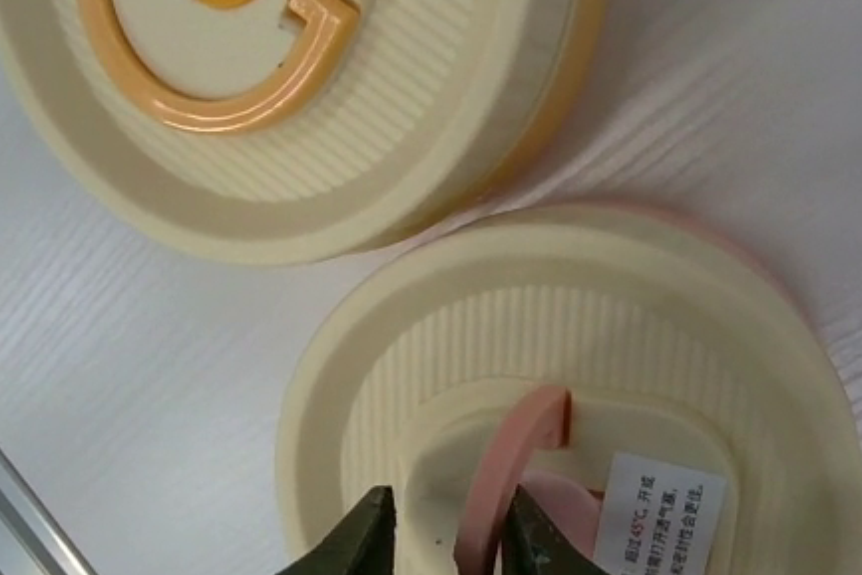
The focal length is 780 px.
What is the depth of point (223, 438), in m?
0.25
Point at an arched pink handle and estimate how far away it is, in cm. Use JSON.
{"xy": [534, 426], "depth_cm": 12.9}
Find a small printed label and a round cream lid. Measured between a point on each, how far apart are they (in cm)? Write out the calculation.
Small printed label: pixel (661, 506), depth ≈ 14.0 cm
Round cream lid: pixel (277, 86), depth ≈ 13.7 cm
Difference across the image ≈ 10.1 cm
Depth difference = 14.0 − 13.7 = 0.3 cm
Straight-line distance = √(difference across the image² + depth difference²) = √(10.1² + 0.3²) = 10.1 cm
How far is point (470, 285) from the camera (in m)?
0.14
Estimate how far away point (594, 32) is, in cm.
16.1
